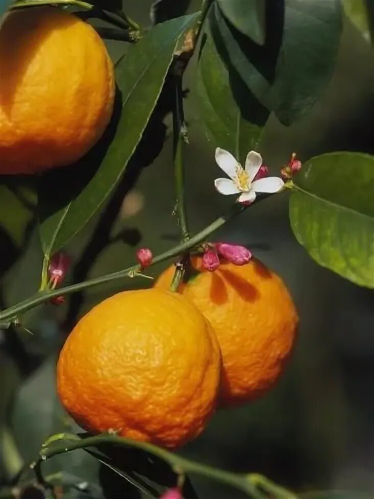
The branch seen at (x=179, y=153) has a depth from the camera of 34.4 cm.
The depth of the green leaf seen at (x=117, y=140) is 33.2 cm.
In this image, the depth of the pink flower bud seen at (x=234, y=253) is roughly 32.4 cm.
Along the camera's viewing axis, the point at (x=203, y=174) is 42.1 cm out.
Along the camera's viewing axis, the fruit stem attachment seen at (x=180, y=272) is 32.9 cm out.
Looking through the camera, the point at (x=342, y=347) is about 43.1 cm away.
